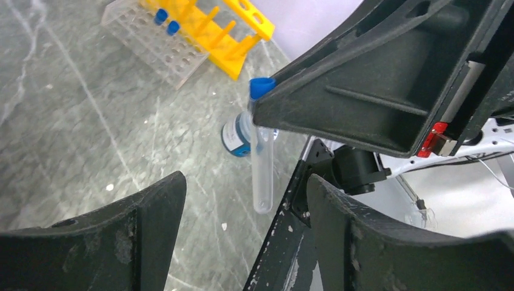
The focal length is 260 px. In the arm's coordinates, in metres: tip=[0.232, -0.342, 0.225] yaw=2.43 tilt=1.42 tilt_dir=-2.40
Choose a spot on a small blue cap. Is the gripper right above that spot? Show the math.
Small blue cap: at (174, 26)
Spot straight below the gripper: (132, 229)
Offset right in the image ≈ -0.029 m (measured in the arm's xy plane; from this camera angle, the point appears right of the landing spot)
Offset up in the image ≈ 0.228 m
Image right, in the arm's axes = (cos(yaw), sin(yaw)) = (cos(2.43), sin(2.43)) = (-0.757, 0.653)
Image up, in the arm's axes = (-sin(yaw), cos(yaw)) = (-0.653, -0.757)
Move = offset right × image right + offset up × image up = -0.029 × (-0.757, 0.653) + 0.228 × (-0.653, -0.757) = (-0.127, -0.192) m
Target = tip + move = (0.232, -0.342) + (-0.127, -0.192) = (0.105, -0.534) m
Length of the move = √((-0.127)² + (-0.192)²) = 0.230 m
Lined up (within 0.02 m)? 0.230 ≥ 0.02, so no
